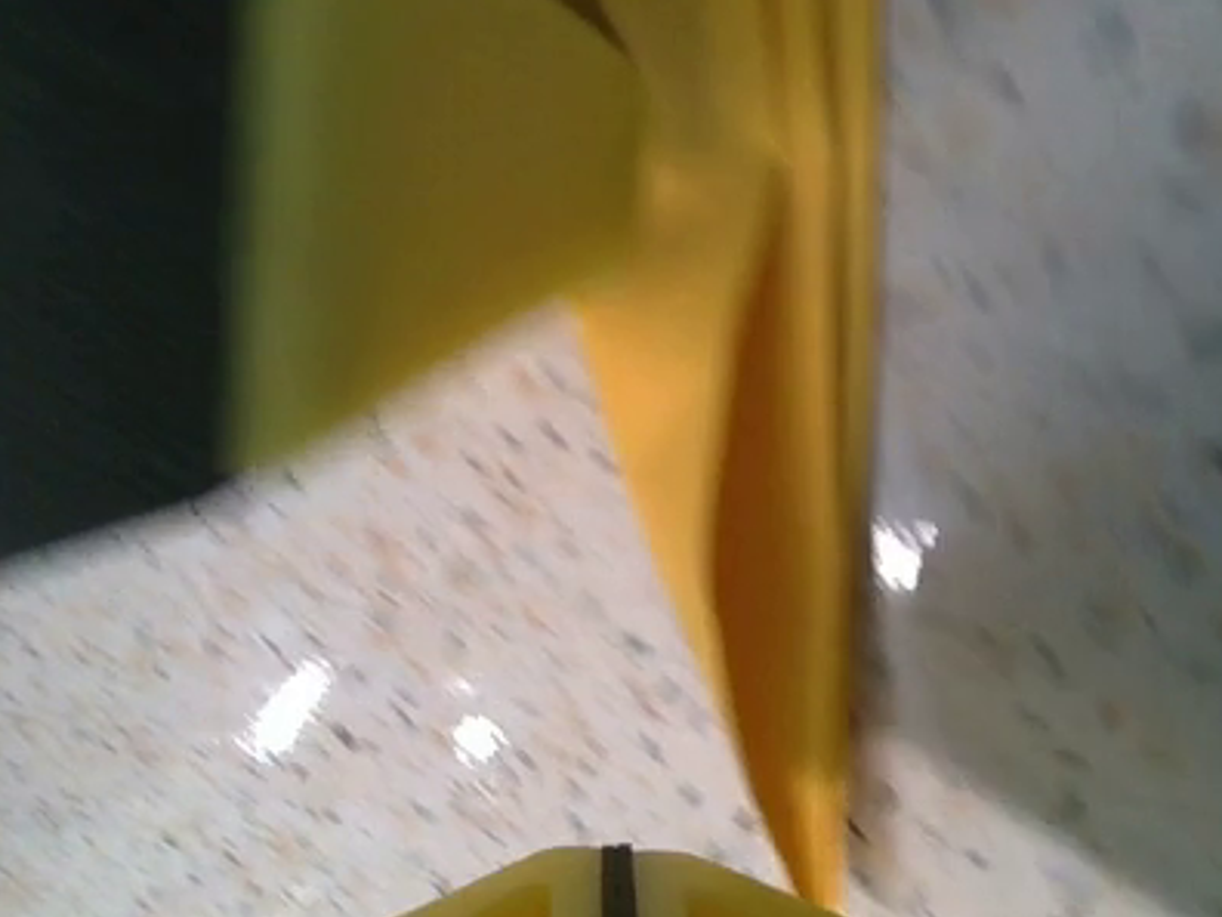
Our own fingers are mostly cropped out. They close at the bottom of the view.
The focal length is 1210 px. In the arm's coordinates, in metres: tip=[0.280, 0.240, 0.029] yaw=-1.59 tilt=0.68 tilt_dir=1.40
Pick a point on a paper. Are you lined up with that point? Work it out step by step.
Paper: pixel (776, 421)
Going straight down, the gripper lands at: (772, 784)
Offset right in the picture ≈ -0.002 m
Offset up in the picture ≈ 0.034 m
Picture right, in the arm's axes = (cos(yaw), sin(yaw)) = (cos(-1.59), sin(-1.59)) = (-0.019, -1.000)
Picture up, in the arm's axes = (-sin(yaw), cos(yaw)) = (1.000, -0.019)
Move = offset right * picture right + offset up * picture up = -0.002 * (-0.019, -1.000) + 0.034 * (1.000, -0.019) = (0.034, 0.001) m
Goal = tip + move = (0.280, 0.240) + (0.034, 0.001) = (0.314, 0.241) m
Distance to move = sqrt(0.034^2 + 0.001^2) = 0.034 m
Lined up (within 0.02 m)? 0.034 >= 0.02, so no
